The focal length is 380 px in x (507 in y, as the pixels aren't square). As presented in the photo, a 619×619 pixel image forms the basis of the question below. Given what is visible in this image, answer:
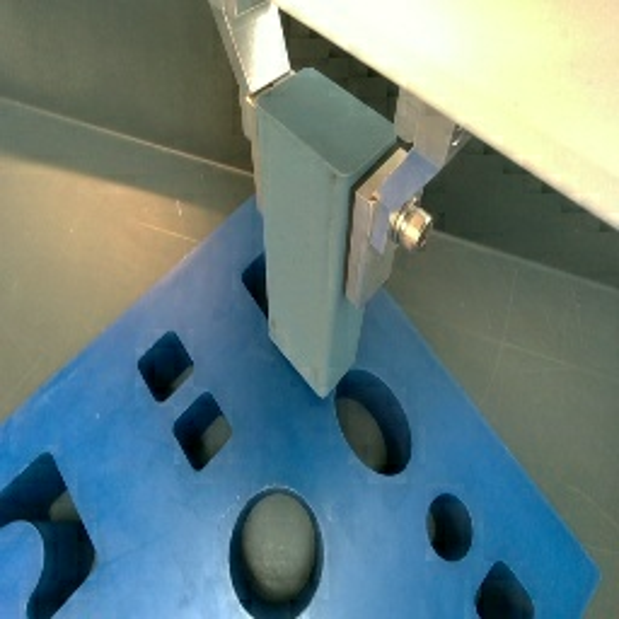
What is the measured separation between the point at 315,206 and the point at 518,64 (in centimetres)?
6.4

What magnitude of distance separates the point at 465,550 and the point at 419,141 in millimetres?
153

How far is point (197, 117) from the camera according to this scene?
0.277 metres

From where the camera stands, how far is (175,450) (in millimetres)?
184

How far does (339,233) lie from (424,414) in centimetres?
10.9

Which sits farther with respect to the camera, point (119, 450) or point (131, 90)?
point (131, 90)

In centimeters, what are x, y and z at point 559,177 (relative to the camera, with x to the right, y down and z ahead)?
(4.8, -1.8, 6.9)

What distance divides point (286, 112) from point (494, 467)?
0.533 feet

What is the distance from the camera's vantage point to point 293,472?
0.601 feet

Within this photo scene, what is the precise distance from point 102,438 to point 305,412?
10.0 centimetres

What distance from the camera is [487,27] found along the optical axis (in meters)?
0.068

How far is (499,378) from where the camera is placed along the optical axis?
255 millimetres

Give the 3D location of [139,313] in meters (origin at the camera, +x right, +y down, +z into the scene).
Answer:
(-0.089, 0.002, 0.204)

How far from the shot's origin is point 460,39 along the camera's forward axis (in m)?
0.071

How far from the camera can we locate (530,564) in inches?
6.91

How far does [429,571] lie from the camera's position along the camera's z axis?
0.568ft

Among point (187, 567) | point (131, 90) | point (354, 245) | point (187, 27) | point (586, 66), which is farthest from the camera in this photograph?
point (131, 90)

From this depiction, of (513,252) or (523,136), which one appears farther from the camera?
(513,252)

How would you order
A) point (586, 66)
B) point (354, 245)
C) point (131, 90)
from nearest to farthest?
point (586, 66) < point (354, 245) < point (131, 90)

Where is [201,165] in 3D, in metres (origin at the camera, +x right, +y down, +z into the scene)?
(-0.079, -0.085, 0.295)

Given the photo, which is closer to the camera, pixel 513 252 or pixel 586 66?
pixel 586 66

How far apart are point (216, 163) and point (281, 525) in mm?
204

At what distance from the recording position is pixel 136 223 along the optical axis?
0.910 ft
